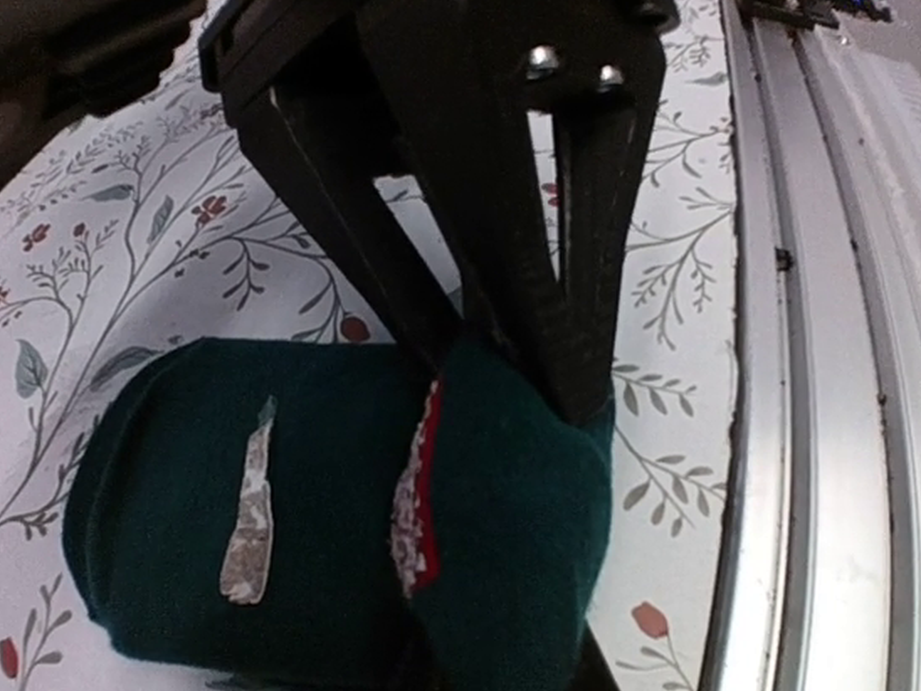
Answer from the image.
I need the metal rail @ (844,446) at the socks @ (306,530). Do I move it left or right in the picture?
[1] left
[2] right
[1] left

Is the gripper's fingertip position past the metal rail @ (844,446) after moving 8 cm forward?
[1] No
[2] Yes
[2] Yes

